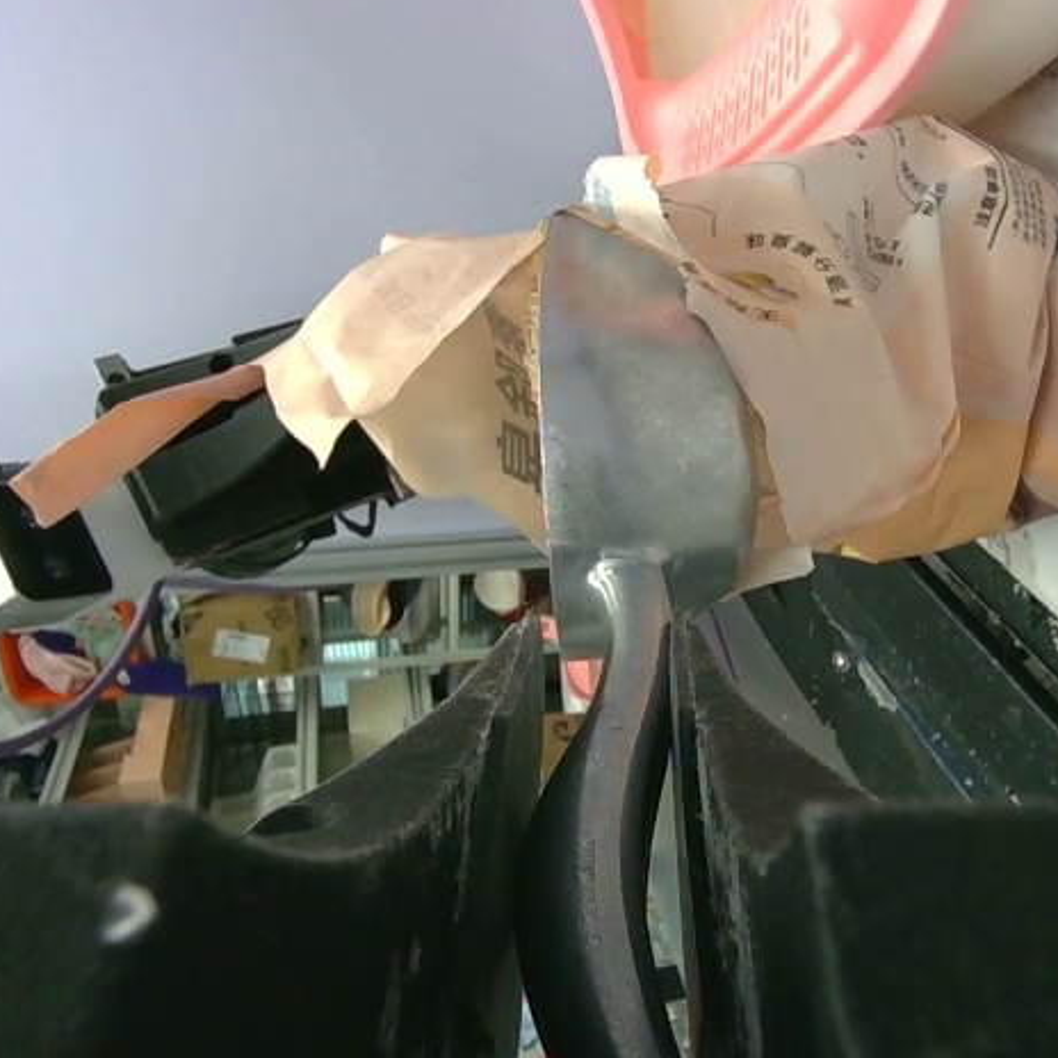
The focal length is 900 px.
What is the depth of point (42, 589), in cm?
27.0
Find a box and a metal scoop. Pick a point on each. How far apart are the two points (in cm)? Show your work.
Box: at (238, 637), depth ≈ 251.4 cm
Metal scoop: at (644, 413), depth ≈ 16.1 cm
Offset in the image plane ≈ 120.8 cm
Depth offset = 251.4 - 16.1 = 235.3 cm
Straight-line distance = √(offset in the image plane² + depth offset²) = √(120.8² + 235.3²) = 264.5 cm
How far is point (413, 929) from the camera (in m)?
0.064
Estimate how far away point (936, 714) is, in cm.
39.9
